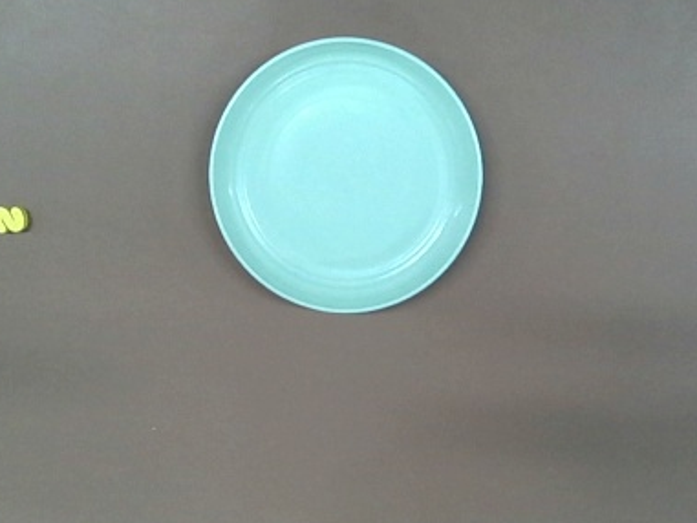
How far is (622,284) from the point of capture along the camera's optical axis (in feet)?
1.819

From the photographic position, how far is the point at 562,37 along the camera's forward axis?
52.4 centimetres

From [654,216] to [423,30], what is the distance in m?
0.226

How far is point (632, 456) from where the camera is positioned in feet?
1.899

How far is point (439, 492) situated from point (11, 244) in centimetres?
40.4

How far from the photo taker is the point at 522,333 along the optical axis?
56.3 cm

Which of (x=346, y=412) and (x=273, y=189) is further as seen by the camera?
(x=346, y=412)

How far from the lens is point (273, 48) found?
0.531 metres

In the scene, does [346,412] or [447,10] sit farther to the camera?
[346,412]

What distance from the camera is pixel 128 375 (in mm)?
579

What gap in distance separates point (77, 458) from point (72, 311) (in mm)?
129

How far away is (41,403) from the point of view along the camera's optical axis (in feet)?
1.920

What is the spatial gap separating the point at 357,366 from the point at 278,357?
0.064 meters

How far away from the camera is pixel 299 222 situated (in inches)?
21.58

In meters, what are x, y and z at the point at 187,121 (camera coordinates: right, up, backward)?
(-0.121, 0.105, -0.542)

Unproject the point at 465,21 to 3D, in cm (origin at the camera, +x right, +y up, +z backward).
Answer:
(8.5, 17.4, -52.5)

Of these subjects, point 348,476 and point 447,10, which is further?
point 348,476

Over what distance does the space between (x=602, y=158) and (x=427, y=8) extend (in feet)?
0.565

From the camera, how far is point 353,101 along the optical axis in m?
0.531

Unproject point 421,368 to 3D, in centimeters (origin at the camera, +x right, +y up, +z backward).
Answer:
(5.9, -8.7, -57.1)

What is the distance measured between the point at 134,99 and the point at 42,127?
74mm
